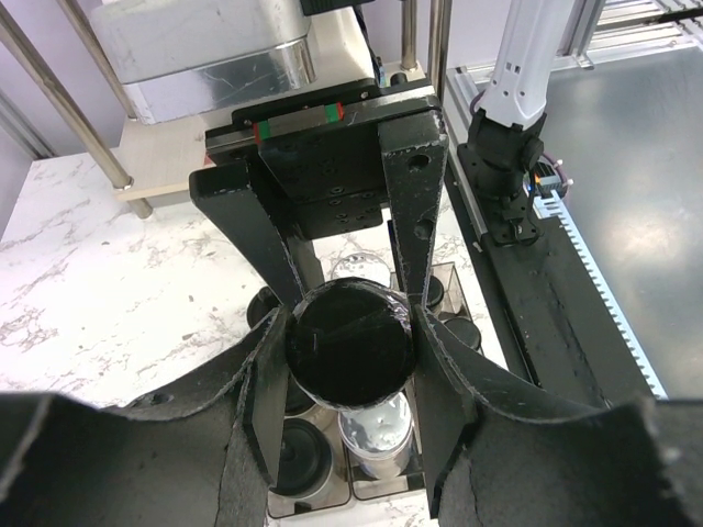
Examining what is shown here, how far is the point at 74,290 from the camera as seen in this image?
610 mm

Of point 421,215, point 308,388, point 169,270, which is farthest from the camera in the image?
point 169,270

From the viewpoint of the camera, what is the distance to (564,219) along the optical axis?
0.601 m

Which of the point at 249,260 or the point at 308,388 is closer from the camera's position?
the point at 308,388

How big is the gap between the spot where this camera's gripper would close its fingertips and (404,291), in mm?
42

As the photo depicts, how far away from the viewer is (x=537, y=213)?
61.2 cm

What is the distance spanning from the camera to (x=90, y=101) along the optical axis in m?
0.752

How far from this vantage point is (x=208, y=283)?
0.596 m

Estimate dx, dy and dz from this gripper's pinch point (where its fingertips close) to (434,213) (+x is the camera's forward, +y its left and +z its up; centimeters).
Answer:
(1.2, -3.0, 3.8)

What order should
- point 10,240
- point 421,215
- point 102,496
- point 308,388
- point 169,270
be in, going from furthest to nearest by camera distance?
point 10,240
point 169,270
point 421,215
point 308,388
point 102,496

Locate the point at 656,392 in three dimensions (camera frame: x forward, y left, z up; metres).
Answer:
(0.465, -0.325, -0.139)

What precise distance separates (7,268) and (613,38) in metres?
1.128

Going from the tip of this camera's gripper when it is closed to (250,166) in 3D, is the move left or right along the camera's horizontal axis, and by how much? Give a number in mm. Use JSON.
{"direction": "left", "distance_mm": 34}

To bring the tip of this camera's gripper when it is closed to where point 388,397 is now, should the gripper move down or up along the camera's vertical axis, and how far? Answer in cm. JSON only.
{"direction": "down", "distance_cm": 2.1}

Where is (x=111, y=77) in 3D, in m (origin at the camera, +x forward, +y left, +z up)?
(0.643, 0.371, 0.283)

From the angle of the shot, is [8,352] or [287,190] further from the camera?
[8,352]

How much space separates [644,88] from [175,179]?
2.594ft

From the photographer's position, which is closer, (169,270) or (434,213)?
(434,213)

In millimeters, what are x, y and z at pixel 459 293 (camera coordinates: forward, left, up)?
(515, -121, -34)

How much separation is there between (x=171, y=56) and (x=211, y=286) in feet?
1.765

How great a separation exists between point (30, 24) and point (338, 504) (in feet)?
2.587

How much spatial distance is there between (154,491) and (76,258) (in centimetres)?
71.1

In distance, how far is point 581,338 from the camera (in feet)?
1.655

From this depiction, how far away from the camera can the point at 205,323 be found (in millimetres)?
562

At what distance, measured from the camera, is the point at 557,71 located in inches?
30.78

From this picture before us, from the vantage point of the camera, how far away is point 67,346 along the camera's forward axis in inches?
22.11

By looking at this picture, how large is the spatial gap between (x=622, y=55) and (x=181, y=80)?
0.948m
